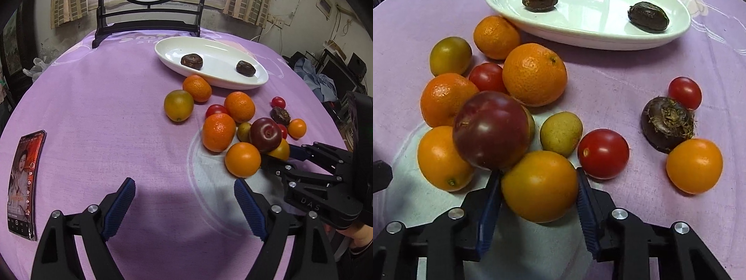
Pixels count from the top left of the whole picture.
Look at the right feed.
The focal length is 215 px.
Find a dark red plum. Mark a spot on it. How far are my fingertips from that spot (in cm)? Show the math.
Where the fingertips would meet: pixel (540, 178), depth: about 12.9 cm
Dark red plum: pixel (491, 135), depth: about 9.0 cm
Ahead = object depth - fingertip depth = 9.0 - 12.9 = -3.9 cm
Right of the fingertips: about -2.1 cm
Down from the fingertips: about -2.9 cm
Straight-line distance = sqrt(ahead^2 + right^2 + down^2) = sqrt((-3.9)^2 + (-2.1)^2 + (-2.9)^2) = 5.3 cm
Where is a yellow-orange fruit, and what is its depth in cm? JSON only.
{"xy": [540, 186], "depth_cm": 9.4}
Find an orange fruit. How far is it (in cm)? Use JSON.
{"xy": [694, 166], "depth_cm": 9.8}
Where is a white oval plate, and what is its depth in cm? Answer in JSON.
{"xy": [607, 39], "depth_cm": 14.9}
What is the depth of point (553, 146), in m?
0.12
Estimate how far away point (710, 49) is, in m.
0.19
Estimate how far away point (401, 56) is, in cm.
21.4
